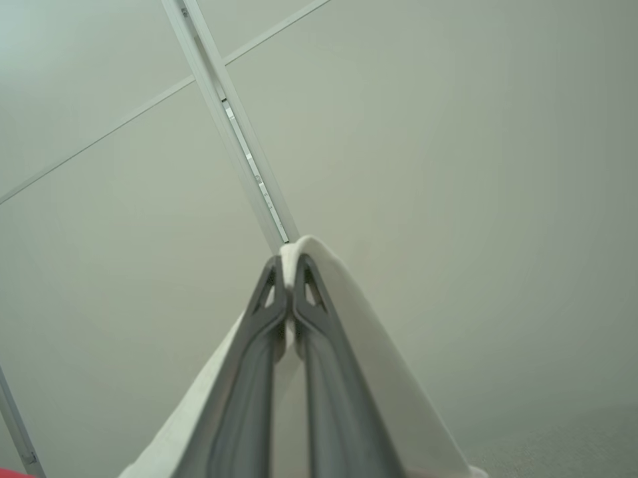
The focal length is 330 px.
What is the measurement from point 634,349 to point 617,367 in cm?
5.0

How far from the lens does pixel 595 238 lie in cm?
72.6

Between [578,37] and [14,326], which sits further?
[14,326]

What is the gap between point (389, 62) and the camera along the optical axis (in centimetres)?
76.2

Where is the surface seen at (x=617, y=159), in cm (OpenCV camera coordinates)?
(60.6, -16.2, 71.4)

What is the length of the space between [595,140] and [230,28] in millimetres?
854

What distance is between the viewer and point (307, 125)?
785mm

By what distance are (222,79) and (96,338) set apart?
790 millimetres

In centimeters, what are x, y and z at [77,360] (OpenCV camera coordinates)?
(-69.7, 35.4, 85.9)

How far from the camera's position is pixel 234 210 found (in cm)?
79.9

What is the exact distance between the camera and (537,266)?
74.3 centimetres

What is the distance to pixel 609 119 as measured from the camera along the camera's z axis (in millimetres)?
714

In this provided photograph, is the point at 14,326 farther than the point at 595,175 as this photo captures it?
Yes

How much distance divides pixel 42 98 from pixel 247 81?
23.74 inches

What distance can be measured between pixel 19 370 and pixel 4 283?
27.4cm

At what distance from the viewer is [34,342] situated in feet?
2.851

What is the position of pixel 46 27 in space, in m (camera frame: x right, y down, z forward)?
(-0.773, -0.608, 0.813)

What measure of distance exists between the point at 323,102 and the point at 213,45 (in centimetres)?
32.2

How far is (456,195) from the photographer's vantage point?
0.756 m

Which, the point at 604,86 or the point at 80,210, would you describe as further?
the point at 80,210

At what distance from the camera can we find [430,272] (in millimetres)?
768
